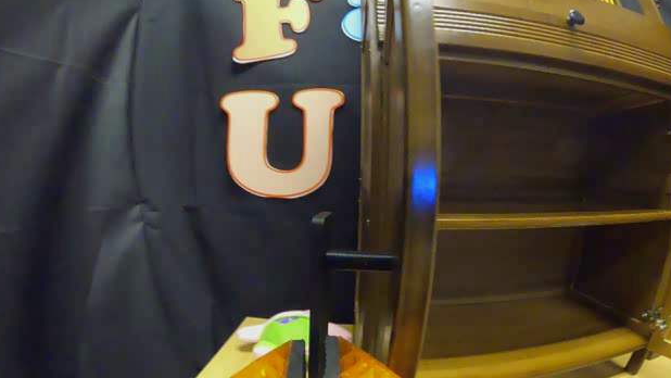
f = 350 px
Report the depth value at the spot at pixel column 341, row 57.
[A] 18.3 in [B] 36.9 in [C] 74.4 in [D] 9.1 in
B
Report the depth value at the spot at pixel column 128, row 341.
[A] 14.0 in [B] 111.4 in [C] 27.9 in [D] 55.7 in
C
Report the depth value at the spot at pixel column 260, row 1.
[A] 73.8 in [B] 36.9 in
B
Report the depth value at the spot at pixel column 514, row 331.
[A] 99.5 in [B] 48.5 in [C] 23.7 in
C
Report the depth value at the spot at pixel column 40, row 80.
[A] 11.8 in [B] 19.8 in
B
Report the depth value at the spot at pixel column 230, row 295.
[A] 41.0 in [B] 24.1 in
A
